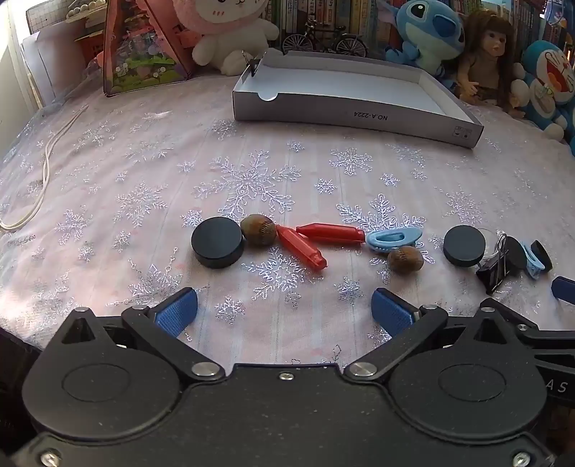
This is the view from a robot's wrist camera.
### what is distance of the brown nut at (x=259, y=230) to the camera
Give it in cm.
16.8 cm

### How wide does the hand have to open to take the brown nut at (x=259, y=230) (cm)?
2.1 cm

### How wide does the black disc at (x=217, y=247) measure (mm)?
32 mm

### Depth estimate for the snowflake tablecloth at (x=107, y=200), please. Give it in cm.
19.8 cm

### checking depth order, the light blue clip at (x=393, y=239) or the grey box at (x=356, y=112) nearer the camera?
the light blue clip

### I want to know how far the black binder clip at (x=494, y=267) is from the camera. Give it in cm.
14.8 cm

